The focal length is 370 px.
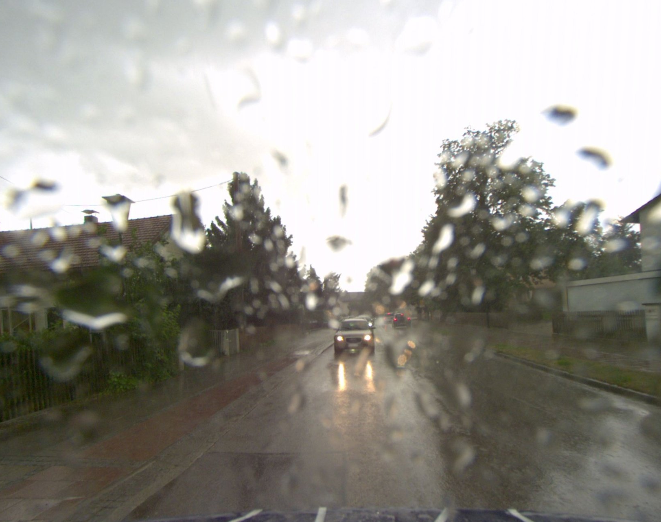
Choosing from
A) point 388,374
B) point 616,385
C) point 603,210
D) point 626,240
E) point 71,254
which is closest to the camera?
point 616,385

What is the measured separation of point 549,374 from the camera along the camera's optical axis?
9054 mm

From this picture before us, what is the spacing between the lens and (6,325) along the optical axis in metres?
14.8

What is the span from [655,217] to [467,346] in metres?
18.2

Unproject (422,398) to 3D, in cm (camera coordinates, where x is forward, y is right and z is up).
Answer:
(688, 177, -267)

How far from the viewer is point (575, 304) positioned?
2353 centimetres

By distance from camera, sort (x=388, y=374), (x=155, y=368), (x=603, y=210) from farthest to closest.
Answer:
1. (x=603, y=210)
2. (x=388, y=374)
3. (x=155, y=368)

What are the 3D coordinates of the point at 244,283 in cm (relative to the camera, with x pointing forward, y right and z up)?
(1584, -375, -101)

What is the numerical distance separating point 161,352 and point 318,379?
419cm

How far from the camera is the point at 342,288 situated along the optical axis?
6326 cm

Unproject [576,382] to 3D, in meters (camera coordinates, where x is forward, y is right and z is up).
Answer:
(8.11, 5.52, -2.74)

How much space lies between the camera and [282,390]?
823 cm

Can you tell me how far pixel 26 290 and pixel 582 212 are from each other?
3286cm

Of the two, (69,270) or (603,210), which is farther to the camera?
(603,210)

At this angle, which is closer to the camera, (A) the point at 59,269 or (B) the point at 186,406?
(B) the point at 186,406

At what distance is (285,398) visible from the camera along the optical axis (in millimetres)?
7303

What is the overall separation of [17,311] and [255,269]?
1137 cm

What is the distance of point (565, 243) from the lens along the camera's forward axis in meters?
28.6

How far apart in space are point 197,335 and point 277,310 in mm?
8884

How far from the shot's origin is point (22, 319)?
611 inches

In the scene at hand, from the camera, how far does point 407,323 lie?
35.1 meters

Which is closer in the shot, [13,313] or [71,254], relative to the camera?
[13,313]

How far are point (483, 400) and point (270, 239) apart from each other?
19.6 metres
